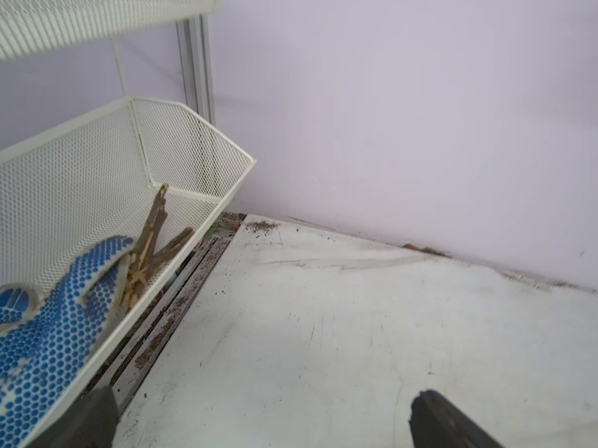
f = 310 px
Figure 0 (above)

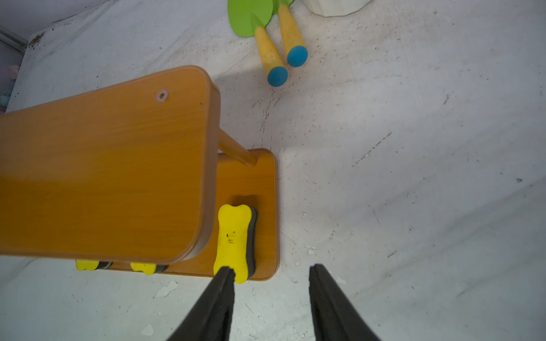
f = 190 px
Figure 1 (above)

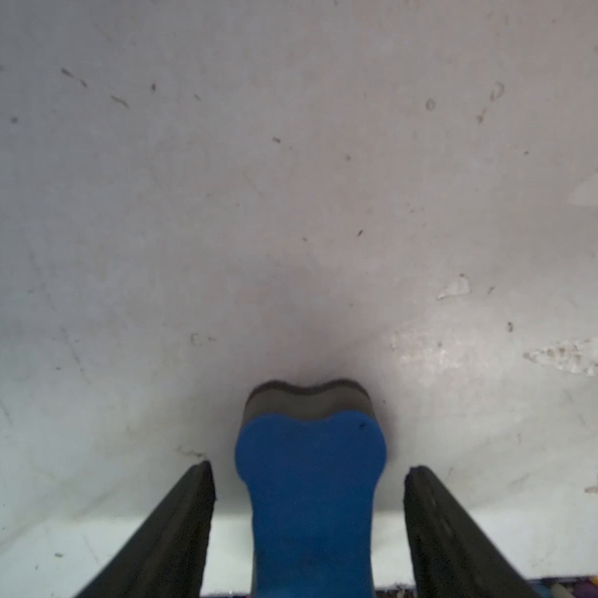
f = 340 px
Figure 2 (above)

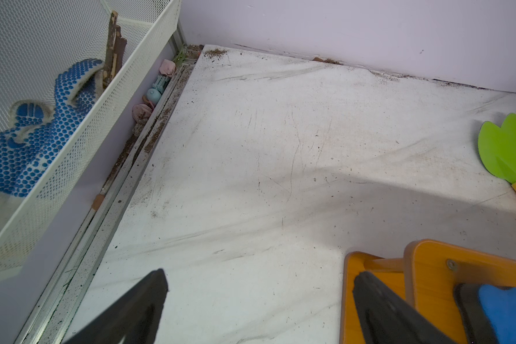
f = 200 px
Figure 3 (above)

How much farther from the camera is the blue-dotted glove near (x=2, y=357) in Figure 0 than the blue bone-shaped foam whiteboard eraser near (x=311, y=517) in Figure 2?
11.4 cm.
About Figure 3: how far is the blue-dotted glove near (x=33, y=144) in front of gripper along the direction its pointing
13.0 cm.
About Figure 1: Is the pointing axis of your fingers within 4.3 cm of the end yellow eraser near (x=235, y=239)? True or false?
False.
